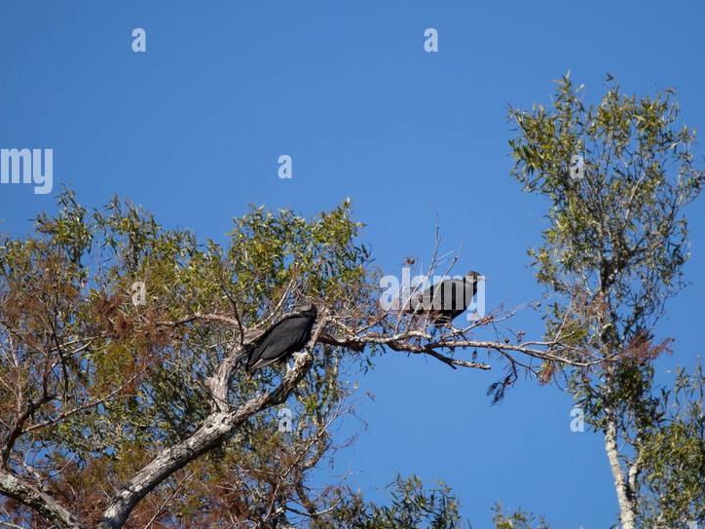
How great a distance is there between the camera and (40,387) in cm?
1596

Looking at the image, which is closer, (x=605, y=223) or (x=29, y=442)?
(x=29, y=442)

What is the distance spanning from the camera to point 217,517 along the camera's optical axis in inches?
668

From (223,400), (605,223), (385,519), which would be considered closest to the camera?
(223,400)

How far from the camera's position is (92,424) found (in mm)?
22807

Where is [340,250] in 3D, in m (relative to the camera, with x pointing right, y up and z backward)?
(-0.24, 0.28, -25.01)

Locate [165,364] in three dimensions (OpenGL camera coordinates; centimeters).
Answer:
(-348, -187, -2261)

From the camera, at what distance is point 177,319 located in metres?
18.2

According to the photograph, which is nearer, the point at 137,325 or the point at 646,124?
the point at 137,325

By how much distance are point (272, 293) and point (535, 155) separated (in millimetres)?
7060

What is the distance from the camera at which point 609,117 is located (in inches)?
1022

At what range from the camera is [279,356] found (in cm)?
1516

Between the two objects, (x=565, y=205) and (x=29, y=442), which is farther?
(x=565, y=205)

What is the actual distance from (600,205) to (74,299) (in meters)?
12.6

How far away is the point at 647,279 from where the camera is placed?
24480mm

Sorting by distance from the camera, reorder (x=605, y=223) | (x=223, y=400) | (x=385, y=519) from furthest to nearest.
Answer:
(x=605, y=223), (x=385, y=519), (x=223, y=400)

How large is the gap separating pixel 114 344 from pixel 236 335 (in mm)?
2010

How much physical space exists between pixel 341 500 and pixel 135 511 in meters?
2.90

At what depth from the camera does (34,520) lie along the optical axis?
16.9 meters

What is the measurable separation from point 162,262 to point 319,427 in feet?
31.5

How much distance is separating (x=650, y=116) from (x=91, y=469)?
47.4ft

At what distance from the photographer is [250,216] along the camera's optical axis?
2605 centimetres

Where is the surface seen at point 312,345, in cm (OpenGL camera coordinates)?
(-51, -102, -1527)
